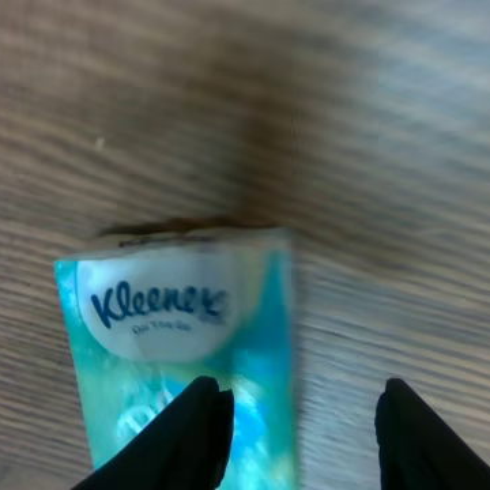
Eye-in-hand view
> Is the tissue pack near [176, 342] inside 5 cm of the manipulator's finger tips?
yep
